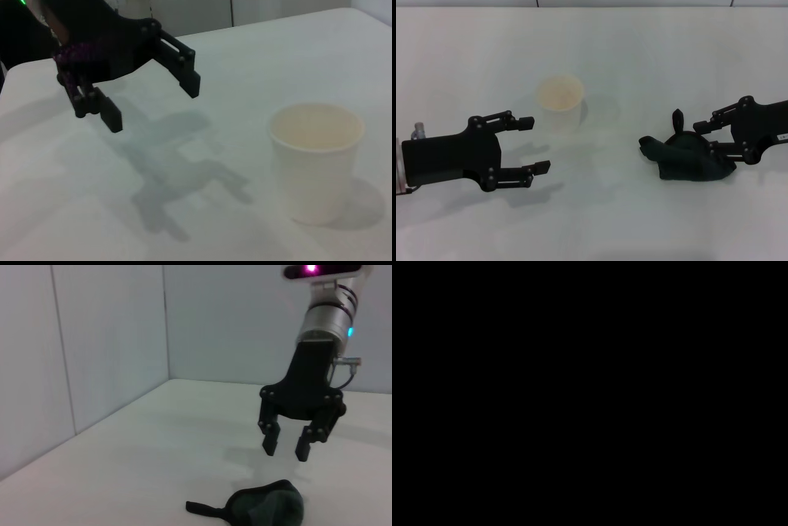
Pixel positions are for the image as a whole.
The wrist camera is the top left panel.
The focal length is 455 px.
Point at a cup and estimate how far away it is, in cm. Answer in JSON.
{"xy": [317, 161], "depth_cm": 33.6}
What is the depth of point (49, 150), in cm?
51.0
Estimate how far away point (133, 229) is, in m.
0.393
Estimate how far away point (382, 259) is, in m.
0.348
